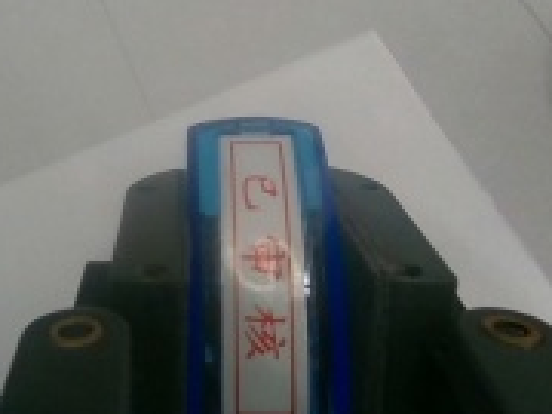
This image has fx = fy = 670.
For this image, determine the depth of the surface at <550, 145>. 15.2 centimeters
Between the surface at <415, 139> and the blue stamp at <265, 289>, which is at greater depth? the surface at <415, 139>
Estimate depth: the surface at <529, 182>. 14.8 centimeters
Estimate how far the surface at <550, 145> lies from the blue stamp at <265, 289> in the physical scene. 10.1 centimeters
Hey, which is nearer the camera, the surface at <427, 47> or the surface at <409, 289>? the surface at <409, 289>
What's the z-distance of the surface at <384, 32> from the camera? 16.2 centimeters
Could you estimate how far the surface at <253, 302> is from the camera? 7.3 centimeters
